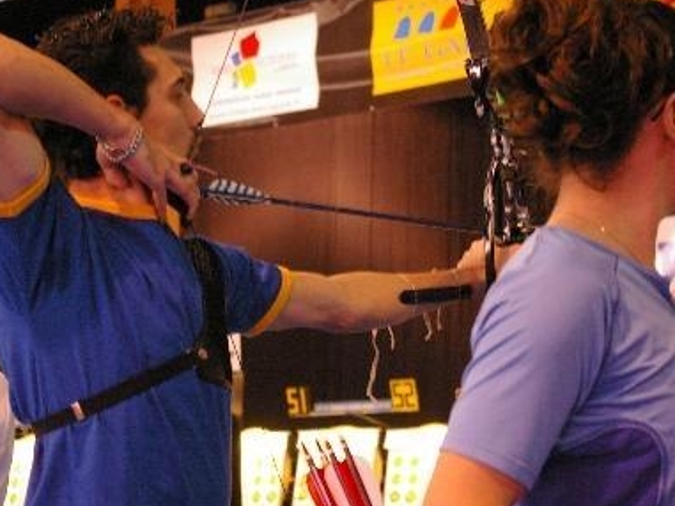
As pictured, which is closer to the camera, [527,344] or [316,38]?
[527,344]

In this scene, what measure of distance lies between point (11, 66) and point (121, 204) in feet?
0.86

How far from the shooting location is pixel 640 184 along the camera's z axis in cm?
125

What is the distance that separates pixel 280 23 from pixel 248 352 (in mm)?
4058

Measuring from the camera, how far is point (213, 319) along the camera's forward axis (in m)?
1.81

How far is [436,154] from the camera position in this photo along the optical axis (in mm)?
9886

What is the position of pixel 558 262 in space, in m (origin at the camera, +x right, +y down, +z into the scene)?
(0.18, 0.01, 1.16)

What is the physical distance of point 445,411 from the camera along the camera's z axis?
369 inches

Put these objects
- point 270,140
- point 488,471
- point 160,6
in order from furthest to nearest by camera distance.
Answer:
point 270,140, point 160,6, point 488,471

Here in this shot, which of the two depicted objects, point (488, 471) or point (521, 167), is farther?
point (521, 167)

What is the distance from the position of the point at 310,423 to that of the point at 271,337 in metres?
0.75

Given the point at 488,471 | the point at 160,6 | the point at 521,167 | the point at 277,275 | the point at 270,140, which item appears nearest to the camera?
the point at 488,471

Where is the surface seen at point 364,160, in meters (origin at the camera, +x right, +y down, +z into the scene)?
(0.19, -0.66, 10.29)

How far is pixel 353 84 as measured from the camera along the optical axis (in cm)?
653

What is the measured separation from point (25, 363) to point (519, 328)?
77 cm

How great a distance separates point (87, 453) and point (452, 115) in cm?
833

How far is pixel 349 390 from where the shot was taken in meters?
9.87

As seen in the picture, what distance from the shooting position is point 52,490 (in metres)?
1.65

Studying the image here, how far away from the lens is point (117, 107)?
6.01ft

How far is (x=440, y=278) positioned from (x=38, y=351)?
2.44 ft

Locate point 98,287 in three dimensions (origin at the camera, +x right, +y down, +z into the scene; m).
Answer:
(-0.28, 0.04, 1.68)

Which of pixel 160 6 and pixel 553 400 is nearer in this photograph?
pixel 553 400

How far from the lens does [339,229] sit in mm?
10350
